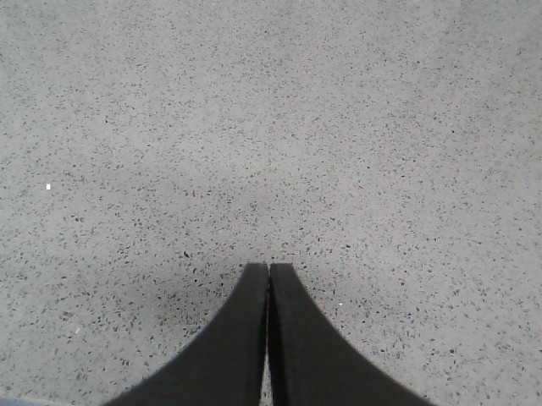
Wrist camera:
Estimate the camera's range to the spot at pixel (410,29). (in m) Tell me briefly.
The distance from the camera to the spot at pixel (410,29) is 0.435 m.
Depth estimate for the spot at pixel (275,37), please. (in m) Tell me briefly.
In this image, the depth of the spot at pixel (275,37) is roughly 0.418 m.
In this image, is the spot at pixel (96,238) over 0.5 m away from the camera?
no
